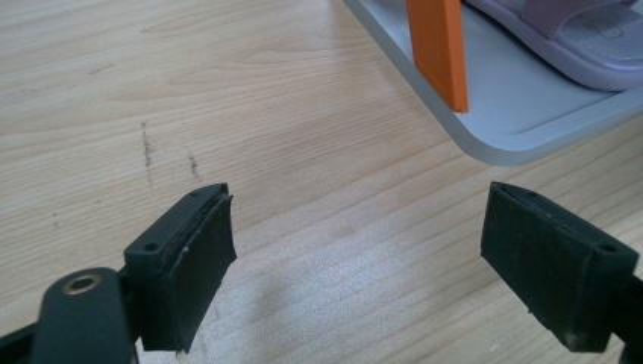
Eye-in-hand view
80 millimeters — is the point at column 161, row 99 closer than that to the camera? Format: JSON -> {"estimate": false}
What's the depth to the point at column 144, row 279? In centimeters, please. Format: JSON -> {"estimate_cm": 6.3}
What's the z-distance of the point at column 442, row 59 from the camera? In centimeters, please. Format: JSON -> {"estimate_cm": 14.9}
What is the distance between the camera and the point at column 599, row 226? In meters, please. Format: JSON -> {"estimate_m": 0.139}
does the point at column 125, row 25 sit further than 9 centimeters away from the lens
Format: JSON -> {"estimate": true}
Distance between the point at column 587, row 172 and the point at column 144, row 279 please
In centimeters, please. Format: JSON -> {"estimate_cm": 18.2}
